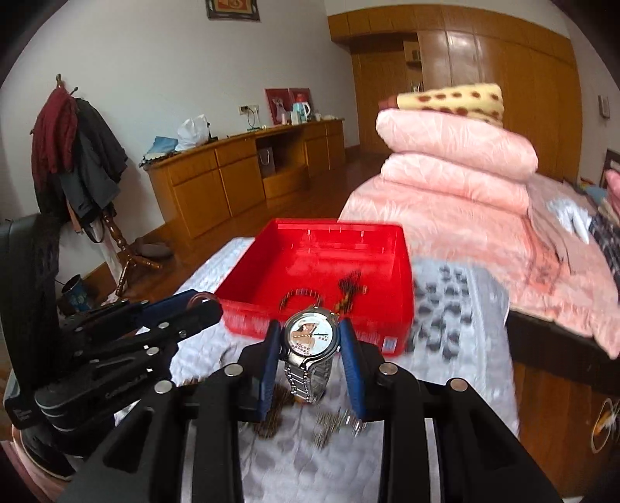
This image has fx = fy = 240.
**Question:** Tell me: the point at (267, 267) or the point at (414, 372), which is nearer the camera?
**Answer:** The point at (414, 372) is closer to the camera.

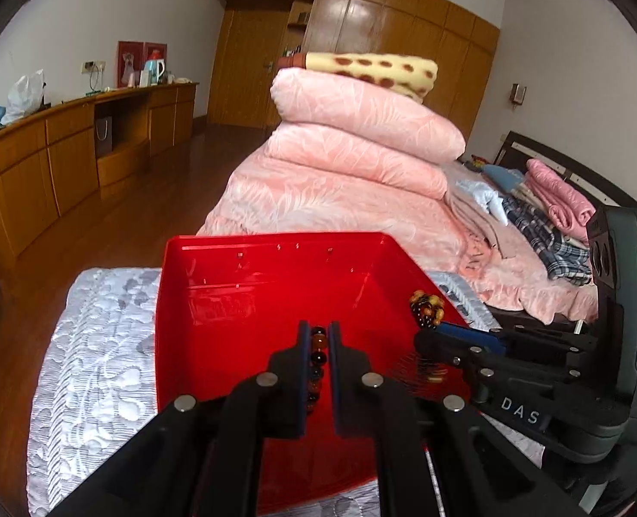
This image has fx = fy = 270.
**Question:** Tell me: the point at (338, 273) or the point at (226, 411), which is nearer the camera?
**Answer:** The point at (226, 411) is closer to the camera.

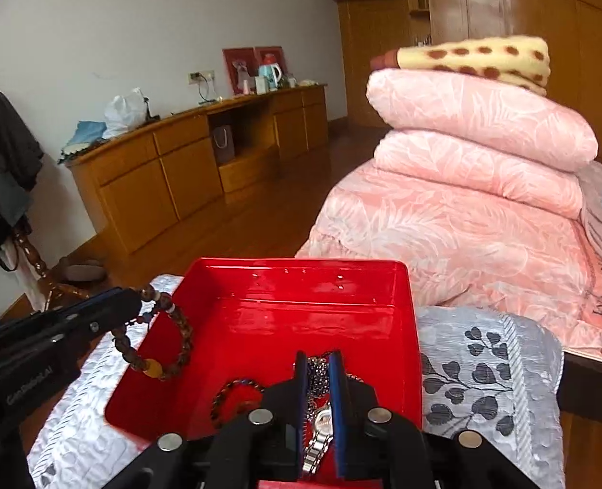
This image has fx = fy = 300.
**Question:** Tell me: the point at (142, 257) or the point at (253, 188), which is nearer the camera?
**Answer:** The point at (142, 257) is closer to the camera.

